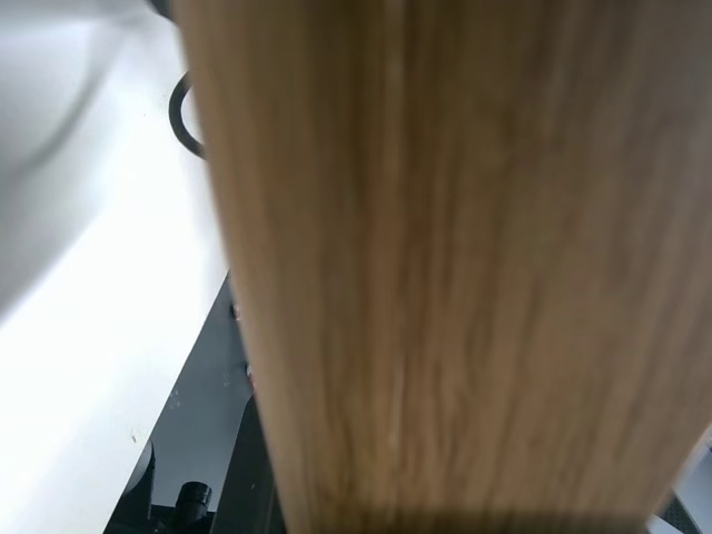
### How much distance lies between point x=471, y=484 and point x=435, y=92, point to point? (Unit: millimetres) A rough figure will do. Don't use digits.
Fifty-six millimetres

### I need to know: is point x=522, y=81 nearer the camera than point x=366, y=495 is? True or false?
True

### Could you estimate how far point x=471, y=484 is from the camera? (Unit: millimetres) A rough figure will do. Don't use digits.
Sixty-six millimetres

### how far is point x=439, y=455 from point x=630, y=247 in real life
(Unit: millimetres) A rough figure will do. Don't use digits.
Thirty-eight millimetres

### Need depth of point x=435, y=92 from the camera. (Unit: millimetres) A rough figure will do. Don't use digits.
Forty-six millimetres

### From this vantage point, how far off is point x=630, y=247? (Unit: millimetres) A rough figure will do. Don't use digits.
Fifty millimetres

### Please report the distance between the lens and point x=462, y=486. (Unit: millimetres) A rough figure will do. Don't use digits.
Sixty-six millimetres

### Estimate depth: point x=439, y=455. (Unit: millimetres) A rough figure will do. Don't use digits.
Sixty-four millimetres

